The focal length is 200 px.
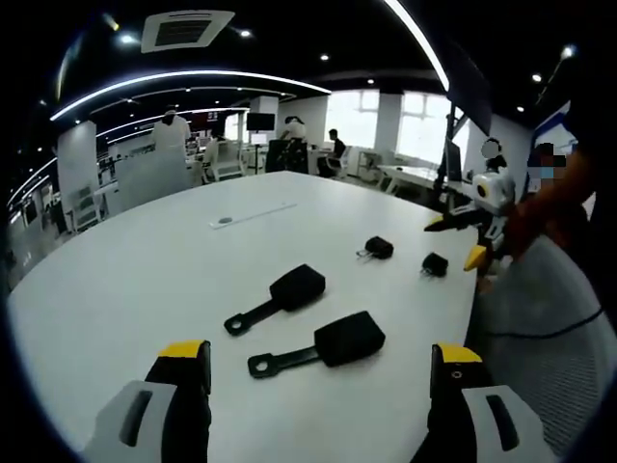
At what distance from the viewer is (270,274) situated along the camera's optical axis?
0.336 m

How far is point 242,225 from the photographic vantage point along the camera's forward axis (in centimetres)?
48.6

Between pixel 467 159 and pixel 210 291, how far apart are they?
15.346 ft

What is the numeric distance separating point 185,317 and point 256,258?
0.176 metres

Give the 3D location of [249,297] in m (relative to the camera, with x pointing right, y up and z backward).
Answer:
(-0.100, -0.078, -0.284)

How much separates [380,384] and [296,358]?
100mm

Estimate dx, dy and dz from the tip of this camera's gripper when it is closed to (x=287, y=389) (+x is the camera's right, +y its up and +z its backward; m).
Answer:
(-0.034, -0.092, -0.057)

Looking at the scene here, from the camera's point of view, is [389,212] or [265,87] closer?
[389,212]

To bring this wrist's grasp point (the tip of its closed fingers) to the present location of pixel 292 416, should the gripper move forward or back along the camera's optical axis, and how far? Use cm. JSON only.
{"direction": "forward", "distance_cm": 3.1}

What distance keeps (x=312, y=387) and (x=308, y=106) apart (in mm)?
6636

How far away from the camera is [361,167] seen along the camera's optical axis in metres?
4.221

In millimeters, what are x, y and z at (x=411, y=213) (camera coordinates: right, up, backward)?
(339, 112, -675)

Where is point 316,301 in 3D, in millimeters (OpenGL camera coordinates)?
(0, -83, -291)

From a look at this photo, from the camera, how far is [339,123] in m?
4.797

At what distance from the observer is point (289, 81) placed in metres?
4.202

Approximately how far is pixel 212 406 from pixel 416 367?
23.6cm

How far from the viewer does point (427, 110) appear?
3.336m

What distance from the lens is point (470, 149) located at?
296.2 centimetres

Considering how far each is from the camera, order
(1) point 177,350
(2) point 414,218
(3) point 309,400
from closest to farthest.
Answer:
(1) point 177,350 → (3) point 309,400 → (2) point 414,218

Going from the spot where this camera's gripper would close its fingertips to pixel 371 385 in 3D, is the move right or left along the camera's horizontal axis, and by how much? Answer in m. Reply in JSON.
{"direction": "right", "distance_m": 0.056}

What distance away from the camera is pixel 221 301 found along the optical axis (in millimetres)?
270

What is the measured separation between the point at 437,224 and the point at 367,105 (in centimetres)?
524.6

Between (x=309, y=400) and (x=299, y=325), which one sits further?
(x=299, y=325)

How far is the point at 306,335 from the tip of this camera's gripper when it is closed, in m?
0.135

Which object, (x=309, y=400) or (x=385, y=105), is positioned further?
(x=385, y=105)

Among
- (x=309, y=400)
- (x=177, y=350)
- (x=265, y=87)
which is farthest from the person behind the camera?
(x=265, y=87)

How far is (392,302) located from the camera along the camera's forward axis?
295 millimetres
